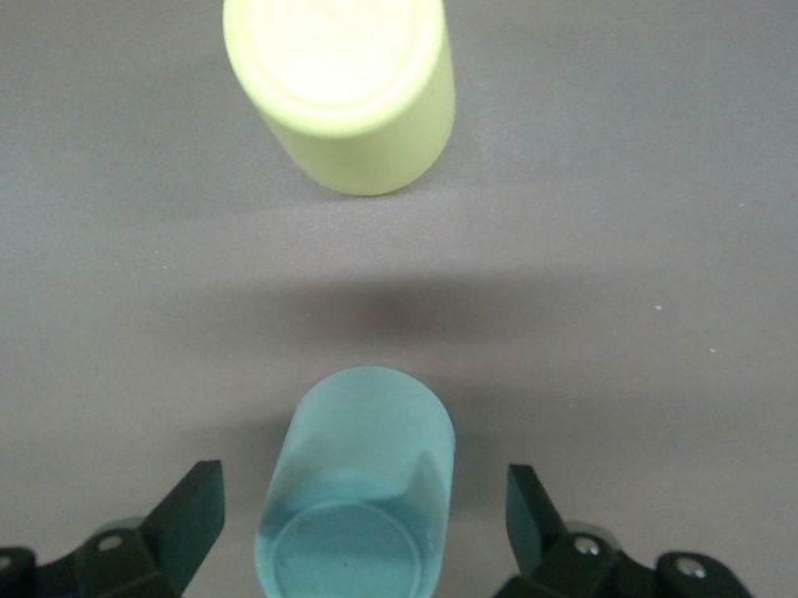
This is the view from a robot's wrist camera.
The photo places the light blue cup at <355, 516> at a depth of 5.2 inches.
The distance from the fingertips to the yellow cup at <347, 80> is 4.8 inches.
